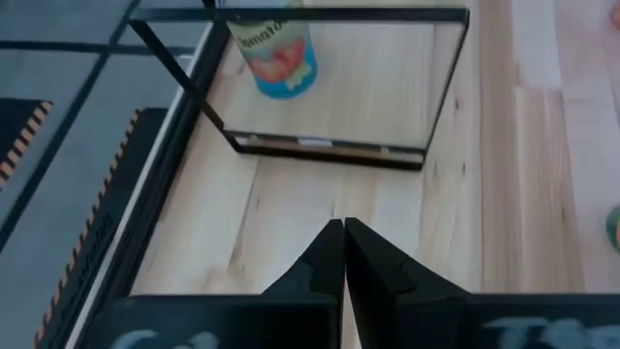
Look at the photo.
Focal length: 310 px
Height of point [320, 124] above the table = 46 millimeters
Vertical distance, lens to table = 301 millimeters
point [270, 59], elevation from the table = 116 millimeters
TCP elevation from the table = 193 millimeters
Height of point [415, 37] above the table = 46 millimeters
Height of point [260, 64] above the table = 113 millimeters
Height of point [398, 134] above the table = 46 millimeters
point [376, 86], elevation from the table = 46 millimeters
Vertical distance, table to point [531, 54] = 0 millimeters
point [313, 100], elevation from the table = 46 millimeters
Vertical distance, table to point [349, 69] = 46 millimeters
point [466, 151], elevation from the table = 0 millimeters
